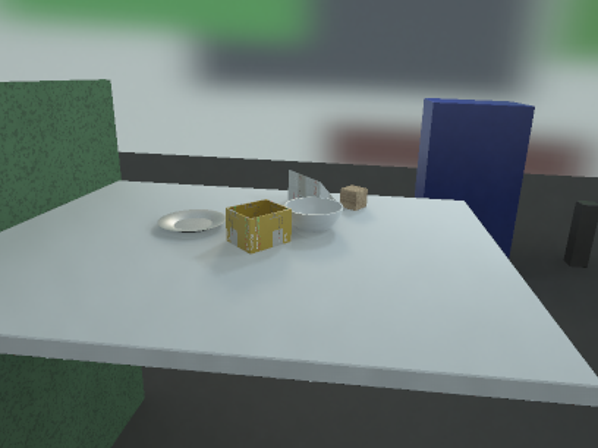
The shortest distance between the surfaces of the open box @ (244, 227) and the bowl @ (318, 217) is 24 millimetres.
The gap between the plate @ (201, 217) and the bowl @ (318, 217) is 134 millimetres.
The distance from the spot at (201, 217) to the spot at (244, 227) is 218 millimetres.
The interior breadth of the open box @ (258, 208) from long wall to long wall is 80 millimetres.
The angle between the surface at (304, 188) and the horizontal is 90°.
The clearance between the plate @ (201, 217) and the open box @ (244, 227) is 49 millimetres.
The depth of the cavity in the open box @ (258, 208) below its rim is 68 millimetres.
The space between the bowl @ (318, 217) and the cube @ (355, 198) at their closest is 98 millimetres.
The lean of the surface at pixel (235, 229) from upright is 0°.
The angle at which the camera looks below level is 20°.
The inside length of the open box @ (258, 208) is 93 millimetres.
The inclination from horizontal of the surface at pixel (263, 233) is 90°.
